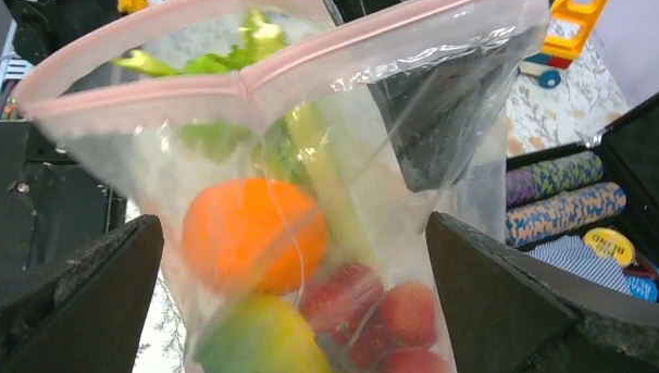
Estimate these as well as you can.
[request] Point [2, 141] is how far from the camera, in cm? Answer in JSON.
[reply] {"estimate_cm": 44.0}
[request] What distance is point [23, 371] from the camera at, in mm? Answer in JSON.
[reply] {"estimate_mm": 73}
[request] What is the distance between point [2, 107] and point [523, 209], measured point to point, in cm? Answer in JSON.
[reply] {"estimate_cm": 55.9}
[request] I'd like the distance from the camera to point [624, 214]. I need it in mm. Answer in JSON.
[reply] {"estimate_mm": 565}
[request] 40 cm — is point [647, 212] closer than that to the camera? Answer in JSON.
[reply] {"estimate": false}
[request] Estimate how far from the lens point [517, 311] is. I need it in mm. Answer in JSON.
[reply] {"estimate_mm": 93}
